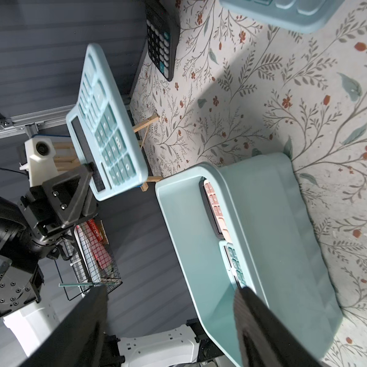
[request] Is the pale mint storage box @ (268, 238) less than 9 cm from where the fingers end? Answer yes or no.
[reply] no
